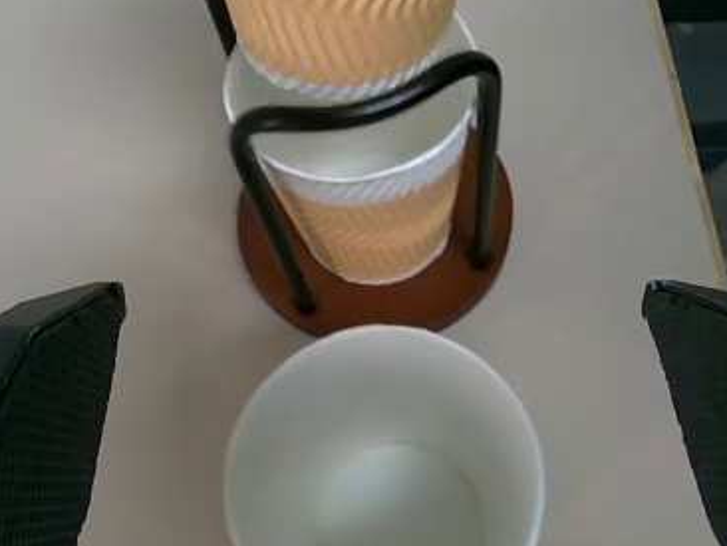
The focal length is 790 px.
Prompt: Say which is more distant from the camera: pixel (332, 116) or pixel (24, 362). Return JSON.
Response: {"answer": "pixel (332, 116)"}

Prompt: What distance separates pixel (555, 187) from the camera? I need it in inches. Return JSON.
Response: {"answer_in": 11.9}

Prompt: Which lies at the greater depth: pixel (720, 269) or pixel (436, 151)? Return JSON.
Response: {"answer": "pixel (720, 269)"}

